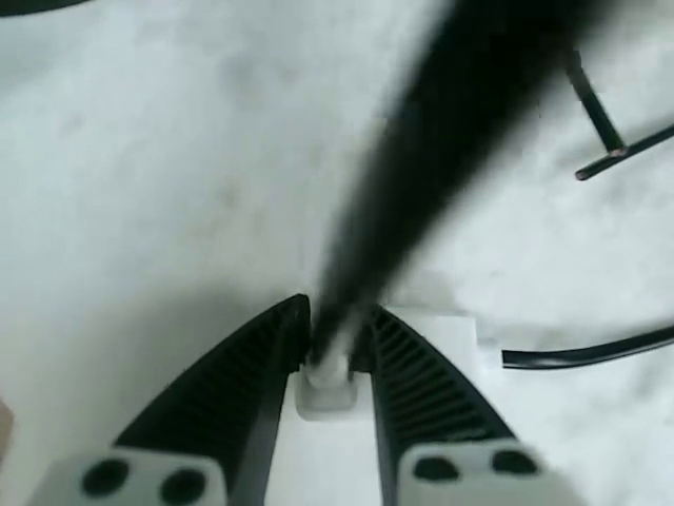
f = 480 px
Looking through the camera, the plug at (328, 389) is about 12.7 centimeters away.
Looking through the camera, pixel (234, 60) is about 14.0 centimeters away.
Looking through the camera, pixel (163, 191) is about 14.1 centimeters away.
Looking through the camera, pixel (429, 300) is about 13.8 centimeters away.
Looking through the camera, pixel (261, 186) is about 14.0 centimeters away.
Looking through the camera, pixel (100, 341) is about 14.2 centimeters away.
